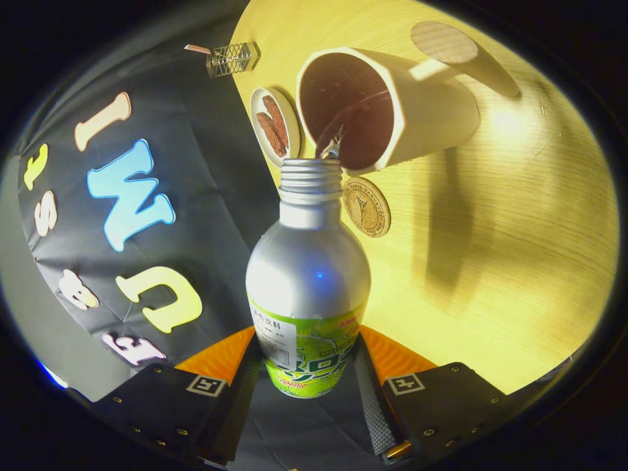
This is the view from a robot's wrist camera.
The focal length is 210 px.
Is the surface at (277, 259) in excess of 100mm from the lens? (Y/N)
N.
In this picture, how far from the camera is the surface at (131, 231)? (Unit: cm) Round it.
52cm.
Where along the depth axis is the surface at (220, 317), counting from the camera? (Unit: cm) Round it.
69cm.
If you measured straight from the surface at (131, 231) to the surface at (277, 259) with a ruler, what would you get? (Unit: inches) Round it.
29in.
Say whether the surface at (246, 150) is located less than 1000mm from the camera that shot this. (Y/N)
Y.
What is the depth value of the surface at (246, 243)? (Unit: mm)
674mm.
